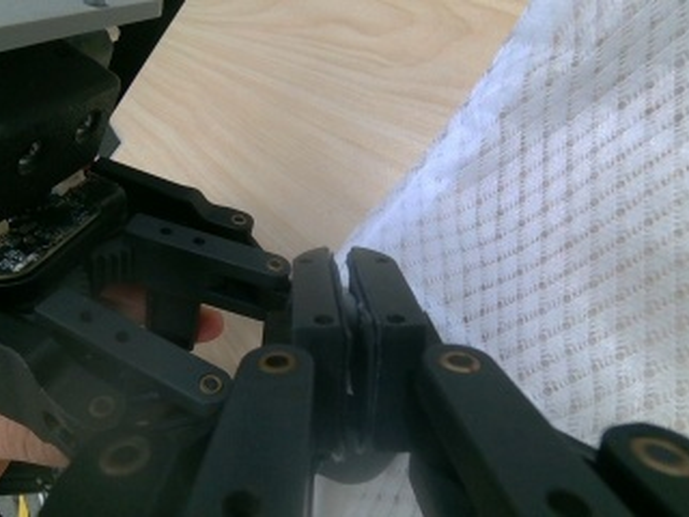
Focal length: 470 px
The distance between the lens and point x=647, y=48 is 14.4 cm.
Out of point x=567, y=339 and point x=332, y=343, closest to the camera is point x=332, y=343.
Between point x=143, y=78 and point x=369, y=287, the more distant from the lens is point x=143, y=78.
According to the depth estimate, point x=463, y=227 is 17.0 cm from the camera.
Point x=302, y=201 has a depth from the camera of 21.9 cm.
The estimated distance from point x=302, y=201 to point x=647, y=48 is 13.5 cm.
